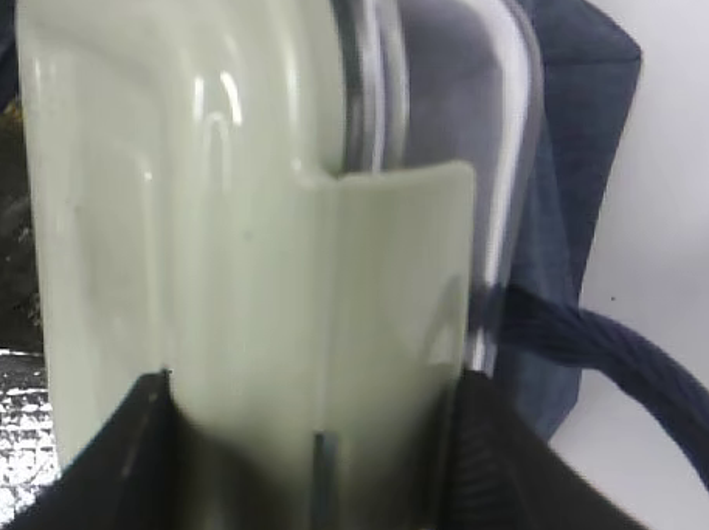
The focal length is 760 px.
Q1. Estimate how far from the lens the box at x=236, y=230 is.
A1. About 91 millimetres from the camera.

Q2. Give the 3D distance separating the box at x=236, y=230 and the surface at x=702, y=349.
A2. 218 millimetres

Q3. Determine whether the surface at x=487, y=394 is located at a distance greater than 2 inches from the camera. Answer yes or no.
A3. yes

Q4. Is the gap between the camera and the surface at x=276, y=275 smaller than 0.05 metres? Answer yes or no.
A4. no

